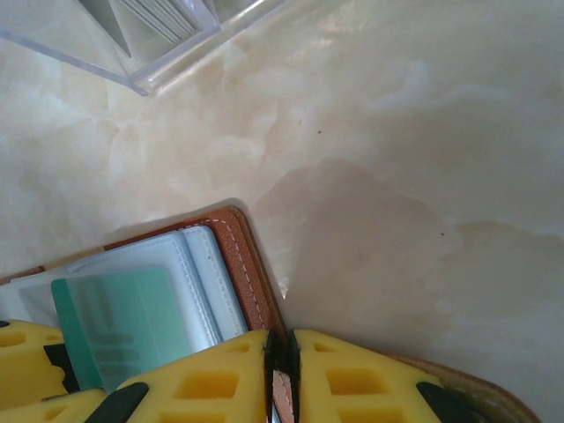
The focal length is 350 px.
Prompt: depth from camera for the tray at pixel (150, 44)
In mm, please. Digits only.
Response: 91

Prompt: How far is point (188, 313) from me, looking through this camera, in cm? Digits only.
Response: 9.9

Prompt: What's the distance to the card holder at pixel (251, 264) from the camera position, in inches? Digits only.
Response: 3.6

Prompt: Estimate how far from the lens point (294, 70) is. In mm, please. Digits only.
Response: 75

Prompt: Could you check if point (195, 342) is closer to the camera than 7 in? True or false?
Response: true

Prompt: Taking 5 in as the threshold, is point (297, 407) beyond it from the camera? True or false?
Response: false

